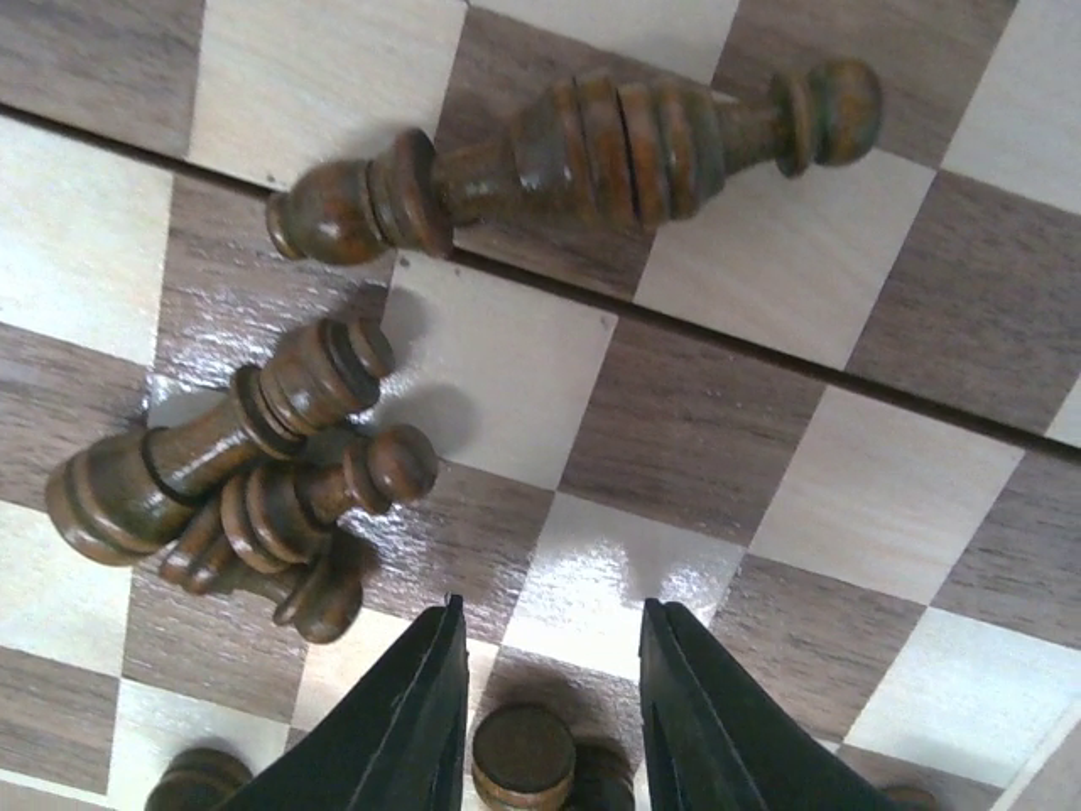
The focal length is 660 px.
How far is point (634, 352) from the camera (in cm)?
9.1
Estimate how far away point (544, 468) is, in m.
0.097
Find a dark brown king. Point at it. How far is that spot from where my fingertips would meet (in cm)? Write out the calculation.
Where the fingertips would meet: at (552, 637), depth ≈ 9.6 cm
Dark brown king: at (129, 490), depth ≈ 8.5 cm
Ahead = object depth − fingertip depth = 8.5 − 9.6 = -1.1 cm
Right of the fingertips ≈ -5.5 cm
Down from the fingertips ≈ -2.2 cm
Total distance = √(ahead² + right² + down²) = √((-1.1)² + (-5.5)² + (-2.2)²) = 6.0 cm
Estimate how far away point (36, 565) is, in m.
0.108
